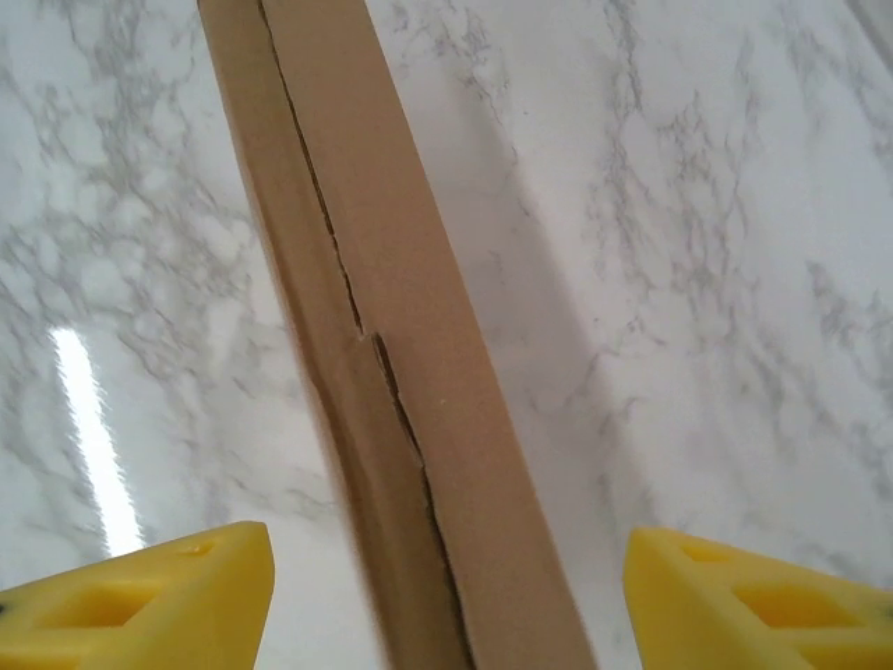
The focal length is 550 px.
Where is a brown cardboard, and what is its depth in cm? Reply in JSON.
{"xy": [454, 543], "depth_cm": 15.2}
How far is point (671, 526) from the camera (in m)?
0.33
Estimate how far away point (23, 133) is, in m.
0.33
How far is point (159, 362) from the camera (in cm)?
30.8
